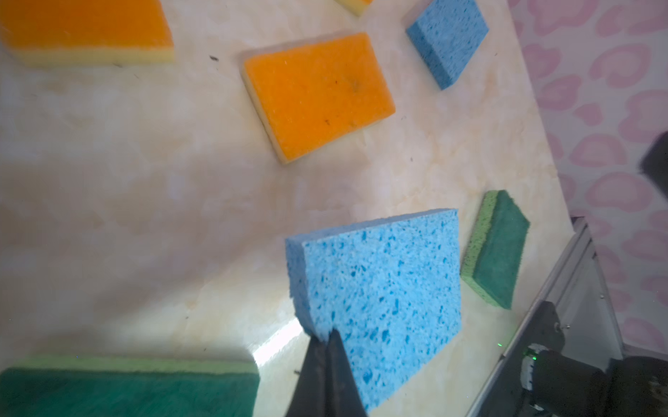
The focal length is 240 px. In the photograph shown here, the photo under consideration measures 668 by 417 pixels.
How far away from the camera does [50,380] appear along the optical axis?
0.101 meters

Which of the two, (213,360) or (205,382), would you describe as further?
(213,360)

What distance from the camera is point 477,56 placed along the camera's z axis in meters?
0.329

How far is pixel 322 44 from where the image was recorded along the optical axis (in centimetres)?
18.2

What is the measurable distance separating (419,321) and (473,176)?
24.1 cm

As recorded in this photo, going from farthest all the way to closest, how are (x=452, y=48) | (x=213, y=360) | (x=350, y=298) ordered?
1. (x=452, y=48)
2. (x=213, y=360)
3. (x=350, y=298)

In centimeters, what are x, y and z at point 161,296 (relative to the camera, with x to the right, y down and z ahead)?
(-10.3, 4.9, 13.8)

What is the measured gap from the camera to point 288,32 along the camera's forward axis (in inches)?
7.54

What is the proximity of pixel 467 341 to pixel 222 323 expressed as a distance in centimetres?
26.4

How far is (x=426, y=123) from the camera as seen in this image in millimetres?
268

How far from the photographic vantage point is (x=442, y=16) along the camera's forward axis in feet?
0.881

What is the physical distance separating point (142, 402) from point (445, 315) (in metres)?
0.164

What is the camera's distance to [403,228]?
117 millimetres

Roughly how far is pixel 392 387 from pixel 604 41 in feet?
1.817

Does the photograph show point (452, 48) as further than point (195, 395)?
Yes

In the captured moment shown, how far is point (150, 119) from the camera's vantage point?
0.141 meters

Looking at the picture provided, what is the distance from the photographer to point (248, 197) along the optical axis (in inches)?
6.58

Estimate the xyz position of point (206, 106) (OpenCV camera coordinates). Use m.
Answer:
(-0.086, -0.064, 0.157)

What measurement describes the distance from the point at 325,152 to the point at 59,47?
159mm

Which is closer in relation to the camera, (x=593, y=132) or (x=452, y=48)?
(x=452, y=48)

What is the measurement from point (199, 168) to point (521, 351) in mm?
414

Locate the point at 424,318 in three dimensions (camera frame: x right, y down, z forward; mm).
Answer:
(47, 54, 126)

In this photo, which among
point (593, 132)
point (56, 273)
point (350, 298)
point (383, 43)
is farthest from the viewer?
point (593, 132)
